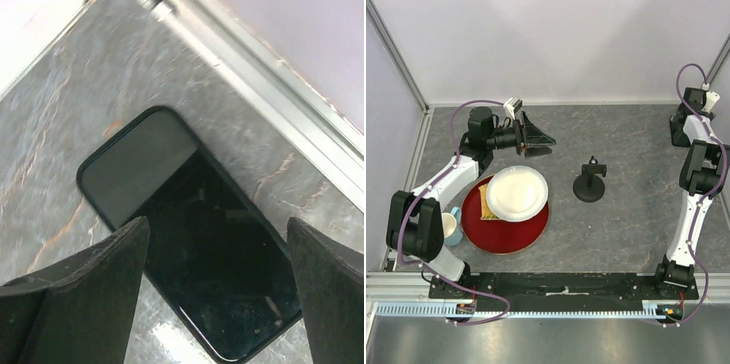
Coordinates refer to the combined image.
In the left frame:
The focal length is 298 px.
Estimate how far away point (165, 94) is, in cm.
18.7
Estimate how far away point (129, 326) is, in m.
0.118
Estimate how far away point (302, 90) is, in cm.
23.1
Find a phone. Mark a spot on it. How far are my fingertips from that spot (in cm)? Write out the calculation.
Where the fingertips would meet: at (217, 224), depth ≈ 14.9 cm
Phone: at (200, 250), depth ≈ 17.3 cm
Forward = object depth − fingertip depth = 17.3 − 14.9 = 2.4 cm
Right of the fingertips ≈ -1.0 cm
Down from the fingertips ≈ 1.9 cm
Distance = √(forward² + right² + down²) = √(2.4² + (-1.0)² + 1.9²) = 3.2 cm
